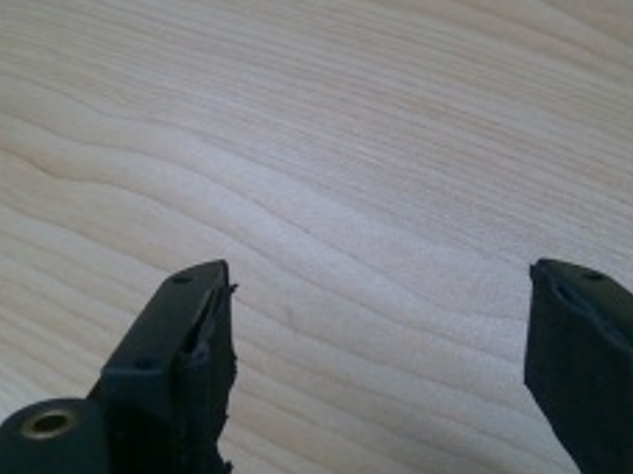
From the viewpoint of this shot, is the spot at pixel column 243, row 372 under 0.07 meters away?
nope
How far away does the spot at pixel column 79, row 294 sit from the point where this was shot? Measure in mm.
176 millimeters
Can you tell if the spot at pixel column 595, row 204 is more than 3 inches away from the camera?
yep
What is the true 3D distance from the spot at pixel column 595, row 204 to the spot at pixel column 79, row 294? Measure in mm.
148 millimeters
